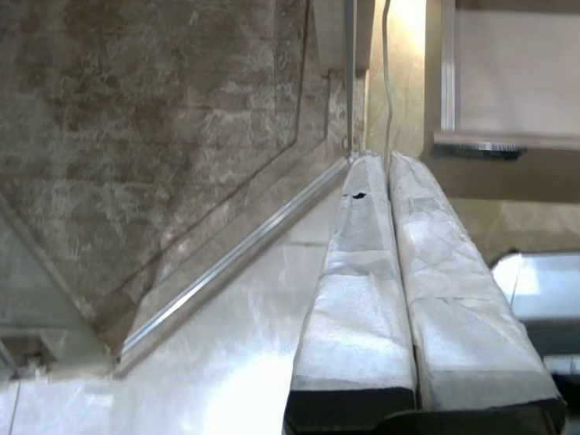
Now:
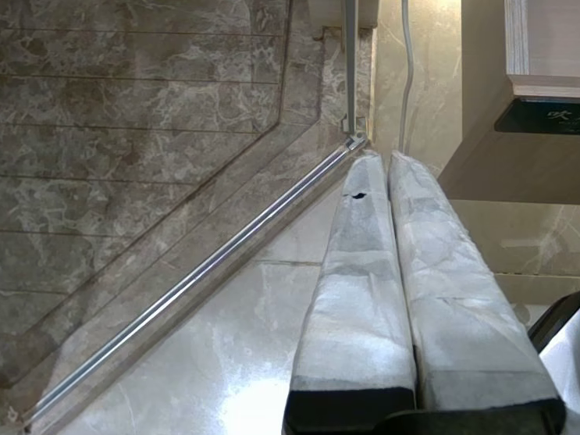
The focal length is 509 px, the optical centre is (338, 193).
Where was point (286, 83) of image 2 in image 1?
[301, 111]
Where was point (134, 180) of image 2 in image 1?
[189, 182]
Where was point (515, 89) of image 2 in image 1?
[434, 137]
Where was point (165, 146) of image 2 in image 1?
[211, 157]
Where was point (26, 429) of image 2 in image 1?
[118, 360]
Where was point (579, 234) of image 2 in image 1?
[518, 224]
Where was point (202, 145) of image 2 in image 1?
[239, 157]
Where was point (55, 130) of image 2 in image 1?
[128, 145]
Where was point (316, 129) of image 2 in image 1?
[324, 145]
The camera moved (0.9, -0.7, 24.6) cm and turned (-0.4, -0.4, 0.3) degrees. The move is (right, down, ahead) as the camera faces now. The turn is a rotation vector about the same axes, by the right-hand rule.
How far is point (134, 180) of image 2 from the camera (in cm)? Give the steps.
Same point in image 1: (189, 182)
Lens distortion: small
Without the rotation = (189, 182) rotated by (0.4, 0.4, -0.3) degrees = (193, 179)
Disparity in x = 193 - 134 = 59 px
Pixels from centre = 193 - 338 = -145 px
Depth = (focal length × move right - pixels from centre × move ahead) / disparity = (509 × 0.9 - (-145) × 24.6) / 59 = (458.1 - (-3567)) / 59 = 4025.1 / 59 = 68.2 cm
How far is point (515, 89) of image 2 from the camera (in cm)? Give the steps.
Same point in image 1: (434, 137)
Lens distortion: small
Without the rotation = (434, 137) rotated by (0.4, 0.4, -0.3) degrees = (437, 133)
Disparity in x = 437 - 515 = -78 px
Pixels from centre = 437 - 338 = 99 px
Depth = (focal length × move right - pixels from centre × move ahead) / disparity = (509 × 0.9 - 99 × 24.6) / (-78) = (458.1 - 2435.4) / (-78) = -1977.3 / (-78) = 25.3 cm
